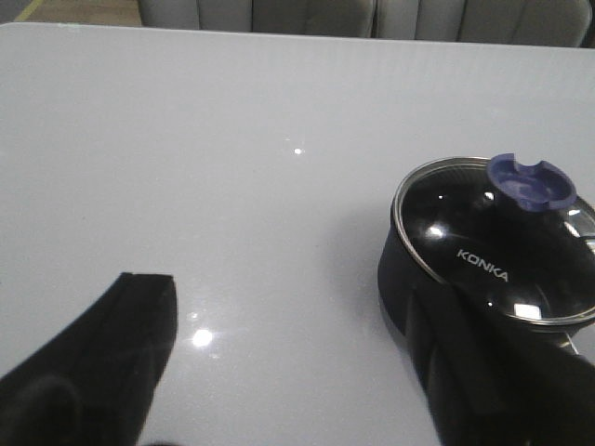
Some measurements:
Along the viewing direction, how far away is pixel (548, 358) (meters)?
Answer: The distance from the camera to pixel (548, 358) is 0.076 m.
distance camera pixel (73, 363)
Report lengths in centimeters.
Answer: The z-distance from the camera to pixel (73, 363) is 7.7 cm.
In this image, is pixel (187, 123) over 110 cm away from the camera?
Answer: no
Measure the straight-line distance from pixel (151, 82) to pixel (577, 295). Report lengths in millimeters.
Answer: From pixel (151, 82) to pixel (577, 295) it is 572 mm.
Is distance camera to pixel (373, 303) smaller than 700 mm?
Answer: yes
